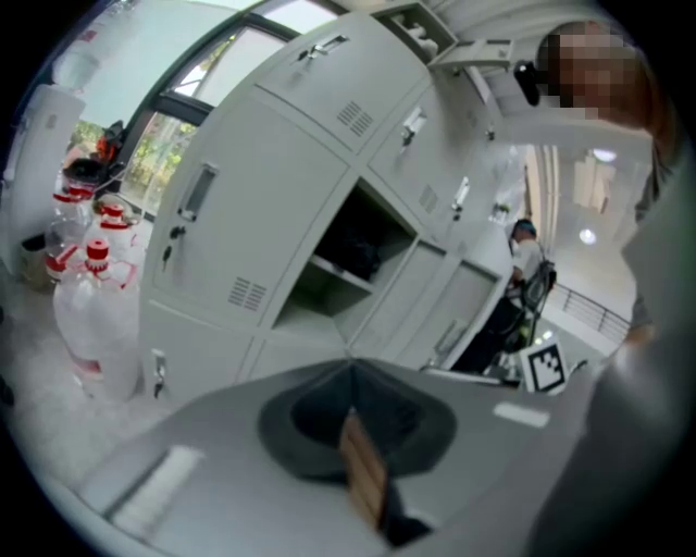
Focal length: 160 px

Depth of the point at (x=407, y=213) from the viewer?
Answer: Approximately 0.409 m.
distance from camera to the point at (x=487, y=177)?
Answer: Approximately 0.516 m.
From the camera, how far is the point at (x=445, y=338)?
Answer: Approximately 0.369 m.
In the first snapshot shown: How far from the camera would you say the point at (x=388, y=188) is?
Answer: Approximately 0.361 m.
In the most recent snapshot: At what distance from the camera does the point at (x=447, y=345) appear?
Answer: Approximately 0.362 m.
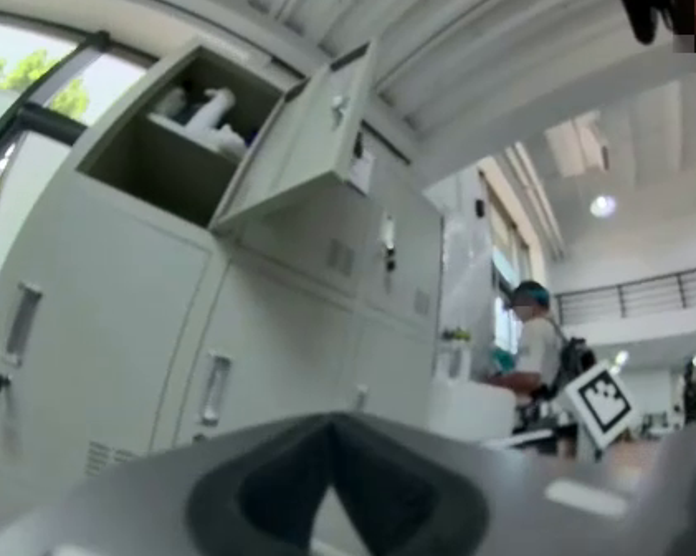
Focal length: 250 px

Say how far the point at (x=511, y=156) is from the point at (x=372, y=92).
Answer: Approximately 3.664 m.
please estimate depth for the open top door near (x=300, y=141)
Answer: Approximately 0.335 m.
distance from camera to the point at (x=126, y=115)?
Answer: Approximately 0.302 m.
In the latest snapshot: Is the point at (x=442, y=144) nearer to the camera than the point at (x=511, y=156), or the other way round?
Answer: The point at (x=442, y=144).
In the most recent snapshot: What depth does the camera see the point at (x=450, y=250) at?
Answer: Approximately 0.948 m.
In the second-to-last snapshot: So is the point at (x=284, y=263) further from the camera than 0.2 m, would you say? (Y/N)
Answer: Y.
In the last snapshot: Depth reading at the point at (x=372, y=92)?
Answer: Approximately 1.430 m.
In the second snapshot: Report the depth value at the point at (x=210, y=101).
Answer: Approximately 0.481 m.
